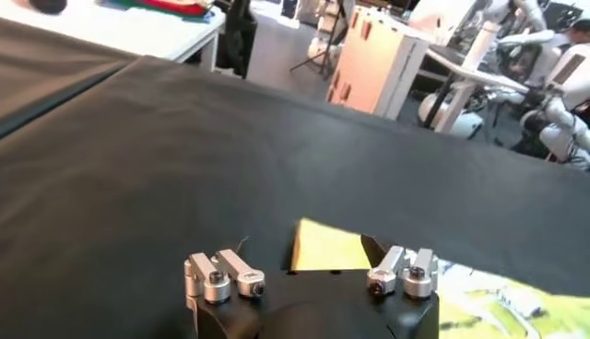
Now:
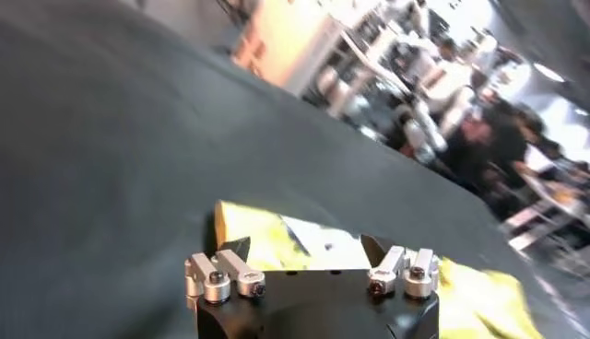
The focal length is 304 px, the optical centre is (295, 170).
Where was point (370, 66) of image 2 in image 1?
[468, 75]
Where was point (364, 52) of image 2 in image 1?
[460, 64]
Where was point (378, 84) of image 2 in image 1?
[490, 95]
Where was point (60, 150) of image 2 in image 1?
[150, 179]
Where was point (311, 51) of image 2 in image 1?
[395, 76]
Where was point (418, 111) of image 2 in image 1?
[551, 110]
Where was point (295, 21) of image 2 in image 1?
[374, 54]
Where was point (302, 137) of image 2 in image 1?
[383, 149]
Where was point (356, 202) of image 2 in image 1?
[457, 208]
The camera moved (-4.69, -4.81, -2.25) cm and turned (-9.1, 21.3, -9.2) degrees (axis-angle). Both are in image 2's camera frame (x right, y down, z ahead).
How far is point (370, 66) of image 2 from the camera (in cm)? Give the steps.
In image 1: (468, 75)
Lens distortion: small
Corrected for the turn = (468, 75) rotated by (9.1, -21.3, 9.2) degrees = (360, 54)
Shift in y = 54 - 66 = -12 px
Pixels from centre = 54 - 170 = -116 px
Depth = (focal length · move down - pixels from centre · move ahead) / shift = (304 · (-4.81) - (-116) · (-2.25)) / (-12) = (-1462.24 - 261) / (-12) = -1723.24 / (-12) = 143.6 cm
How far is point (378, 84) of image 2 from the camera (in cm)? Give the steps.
In image 1: (490, 95)
Lens distortion: small
Corrected for the turn = (490, 95) rotated by (9.1, -21.3, 9.2) degrees = (373, 78)
Shift in y = 78 - 84 = -6 px, too small to triangulate
Depth ≈ 233.4 cm
